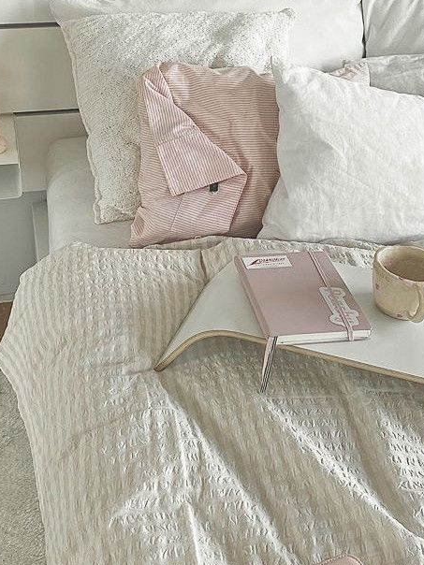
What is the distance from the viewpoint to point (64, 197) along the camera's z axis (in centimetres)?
189

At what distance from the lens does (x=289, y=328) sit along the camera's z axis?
1239mm

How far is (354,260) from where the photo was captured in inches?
59.6

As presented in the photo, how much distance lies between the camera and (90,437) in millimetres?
1192

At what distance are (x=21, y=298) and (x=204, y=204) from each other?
16.0 inches

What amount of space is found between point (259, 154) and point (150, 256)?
1.12ft

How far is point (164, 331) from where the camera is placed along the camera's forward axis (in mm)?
1375

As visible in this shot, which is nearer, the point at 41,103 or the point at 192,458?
the point at 192,458

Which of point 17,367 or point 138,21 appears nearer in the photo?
point 17,367

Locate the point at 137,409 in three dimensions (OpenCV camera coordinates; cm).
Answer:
(-11, 19, 121)

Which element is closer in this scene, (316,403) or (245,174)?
(316,403)

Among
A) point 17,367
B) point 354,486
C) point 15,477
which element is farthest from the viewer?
point 15,477

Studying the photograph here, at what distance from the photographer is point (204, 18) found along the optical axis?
1842mm

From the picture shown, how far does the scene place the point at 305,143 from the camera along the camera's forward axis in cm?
161

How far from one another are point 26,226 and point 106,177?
0.54 meters

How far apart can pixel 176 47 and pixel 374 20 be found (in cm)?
57

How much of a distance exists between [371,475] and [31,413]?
0.59 metres

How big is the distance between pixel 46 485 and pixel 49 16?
1.19 metres

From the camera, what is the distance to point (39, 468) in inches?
51.3

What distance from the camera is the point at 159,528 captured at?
1.05 metres

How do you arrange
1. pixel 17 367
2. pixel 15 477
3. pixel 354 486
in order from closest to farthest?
pixel 354 486 < pixel 17 367 < pixel 15 477

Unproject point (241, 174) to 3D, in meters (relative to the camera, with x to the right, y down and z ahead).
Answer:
(0.06, -0.22, 1.68)

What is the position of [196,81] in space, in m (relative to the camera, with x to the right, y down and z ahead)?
(-0.03, -0.41, 1.72)
